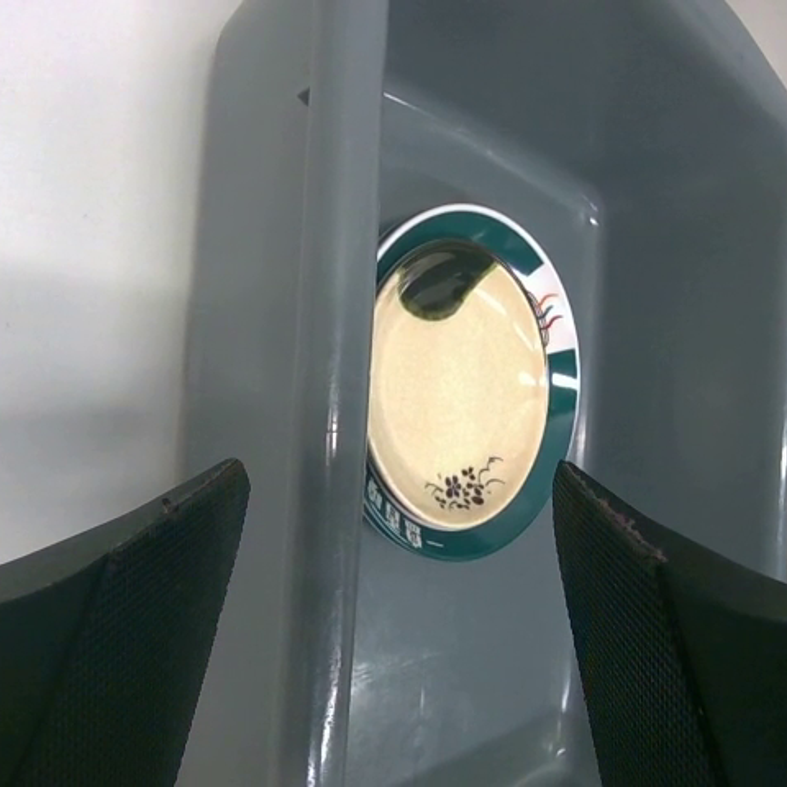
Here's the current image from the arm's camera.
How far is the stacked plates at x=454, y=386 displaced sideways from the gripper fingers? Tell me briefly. Around 2.3 cm right.
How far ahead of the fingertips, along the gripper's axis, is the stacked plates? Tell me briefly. Estimated 14.7 cm.
